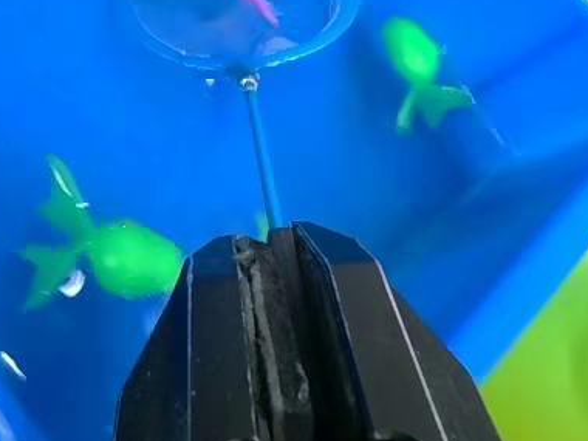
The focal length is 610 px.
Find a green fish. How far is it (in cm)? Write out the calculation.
Position in the image: (415, 53)
Endpoints: (421, 28), (437, 126)
Apparent span = sqrt((437 - 421)**2 + (126 - 28)**2) = 99 px
Physical span ~ 3.4 cm
Distance from the camera = focal length * physical span / apparent span = 610 * 3.4 / 99 = 20.9 cm
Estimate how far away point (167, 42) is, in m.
0.177
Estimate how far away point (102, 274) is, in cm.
14.8
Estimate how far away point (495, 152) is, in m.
0.213
